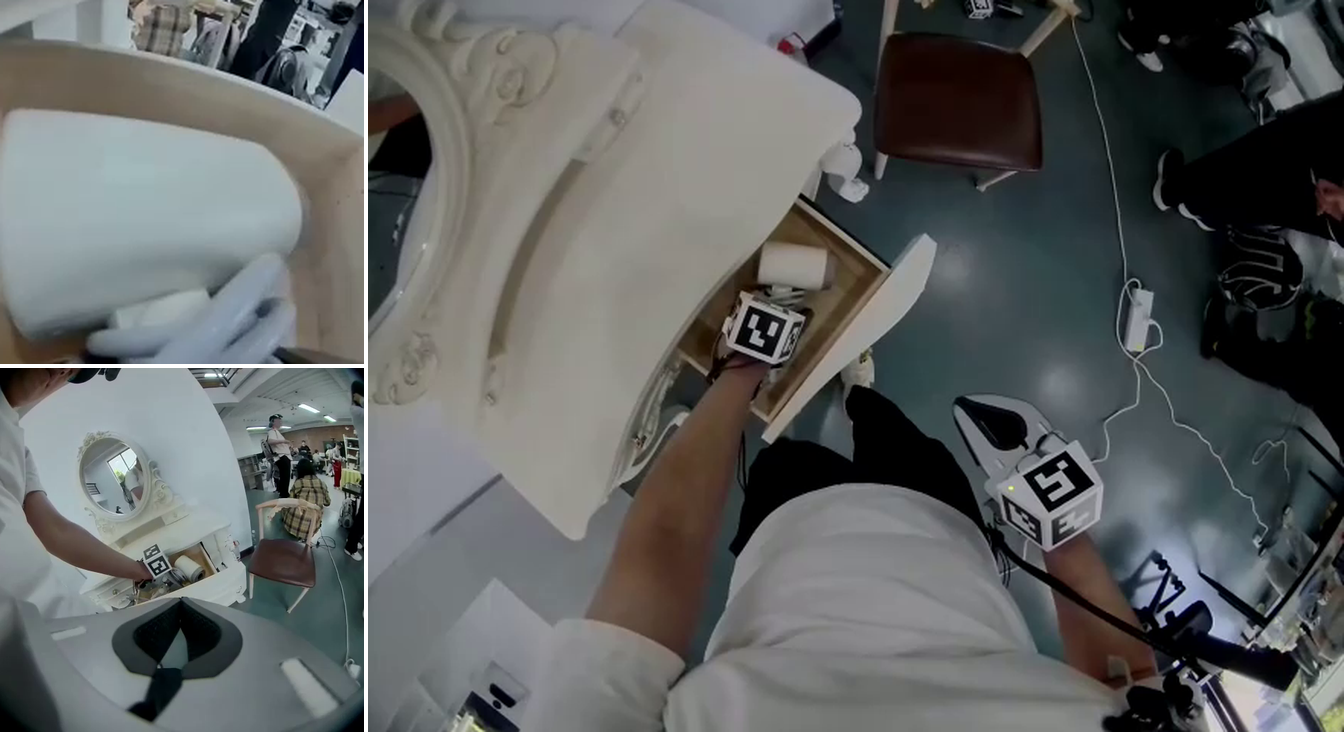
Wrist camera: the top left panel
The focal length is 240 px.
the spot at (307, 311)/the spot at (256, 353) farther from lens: the spot at (307, 311)
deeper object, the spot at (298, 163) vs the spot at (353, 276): the spot at (298, 163)
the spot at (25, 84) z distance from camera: 144 millimeters
